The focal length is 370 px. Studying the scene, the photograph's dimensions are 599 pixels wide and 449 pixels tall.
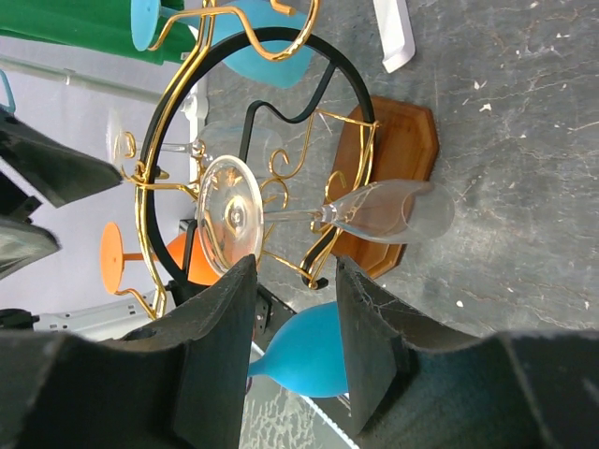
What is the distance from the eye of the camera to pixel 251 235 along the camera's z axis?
198mm

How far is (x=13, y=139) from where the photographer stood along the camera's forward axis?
0.233 meters

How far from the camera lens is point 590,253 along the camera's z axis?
11.82 inches

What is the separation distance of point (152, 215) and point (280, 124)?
1.184 ft

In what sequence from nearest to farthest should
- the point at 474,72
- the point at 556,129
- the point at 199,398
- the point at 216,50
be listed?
the point at 199,398
the point at 216,50
the point at 556,129
the point at 474,72

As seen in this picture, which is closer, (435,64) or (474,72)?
(474,72)

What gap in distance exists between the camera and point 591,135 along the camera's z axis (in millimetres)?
294

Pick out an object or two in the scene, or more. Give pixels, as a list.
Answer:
- blue glass (309,359)
- clear wine glass (374,213)
- orange glass (117,257)
- wine glass rack (281,179)

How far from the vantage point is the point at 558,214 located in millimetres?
315

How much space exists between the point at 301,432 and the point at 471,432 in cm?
65.2

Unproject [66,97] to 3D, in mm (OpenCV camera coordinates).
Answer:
(-435, -240, 677)

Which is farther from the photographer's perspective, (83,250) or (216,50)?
(83,250)

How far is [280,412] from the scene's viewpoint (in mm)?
650

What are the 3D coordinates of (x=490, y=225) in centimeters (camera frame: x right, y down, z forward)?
(18.9, 0.0, 35.9)

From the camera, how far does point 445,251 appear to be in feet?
1.299

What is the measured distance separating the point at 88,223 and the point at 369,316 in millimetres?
831

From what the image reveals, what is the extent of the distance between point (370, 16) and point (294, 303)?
0.428m

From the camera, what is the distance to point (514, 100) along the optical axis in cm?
33.4
